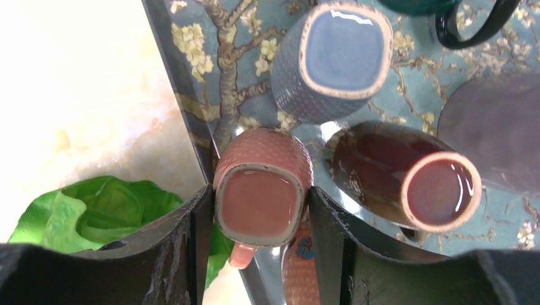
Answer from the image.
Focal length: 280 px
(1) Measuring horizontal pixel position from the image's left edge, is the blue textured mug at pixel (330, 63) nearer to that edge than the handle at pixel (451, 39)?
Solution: yes
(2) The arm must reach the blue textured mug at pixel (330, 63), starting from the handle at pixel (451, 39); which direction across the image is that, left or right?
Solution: left
